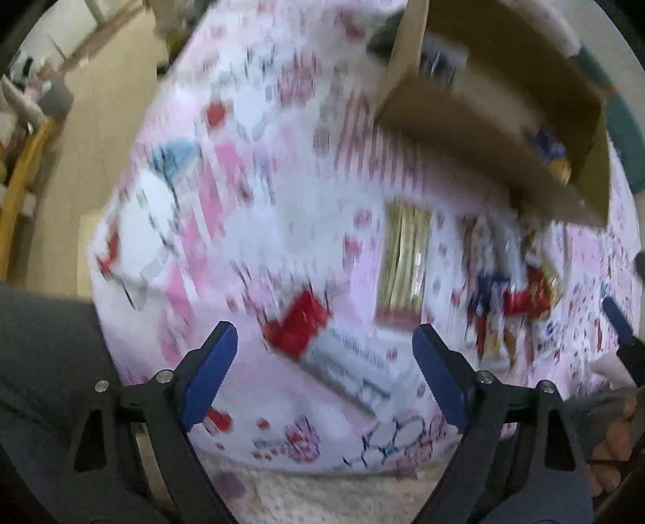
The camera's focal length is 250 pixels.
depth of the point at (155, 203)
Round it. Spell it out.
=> Fifteen centimetres
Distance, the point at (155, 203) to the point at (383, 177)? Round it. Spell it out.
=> Eighteen centimetres
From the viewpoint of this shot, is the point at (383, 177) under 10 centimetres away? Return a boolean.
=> False
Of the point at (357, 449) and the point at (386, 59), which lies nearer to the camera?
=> The point at (357, 449)
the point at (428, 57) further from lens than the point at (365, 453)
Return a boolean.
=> True
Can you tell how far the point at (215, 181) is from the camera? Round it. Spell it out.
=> Sixteen centimetres
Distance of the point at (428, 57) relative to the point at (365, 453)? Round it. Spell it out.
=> Thirty-seven centimetres
